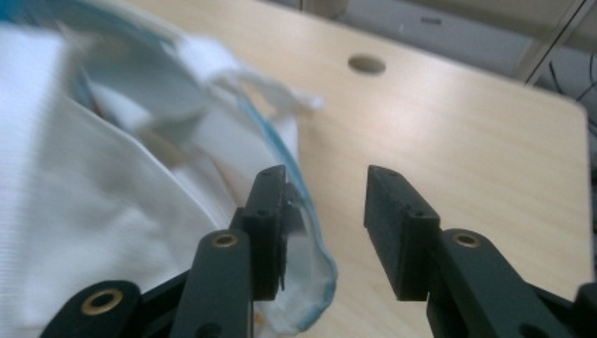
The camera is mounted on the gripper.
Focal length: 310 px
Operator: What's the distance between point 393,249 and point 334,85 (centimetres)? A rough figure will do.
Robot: It's about 29 cm.
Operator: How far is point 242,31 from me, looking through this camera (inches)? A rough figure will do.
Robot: The camera is 17 in from point 242,31.
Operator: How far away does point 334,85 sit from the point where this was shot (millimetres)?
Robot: Approximately 343 mm.
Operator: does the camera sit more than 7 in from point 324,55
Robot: Yep
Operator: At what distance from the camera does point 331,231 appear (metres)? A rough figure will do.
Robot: Its depth is about 0.22 m.
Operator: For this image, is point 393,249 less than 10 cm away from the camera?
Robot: Yep
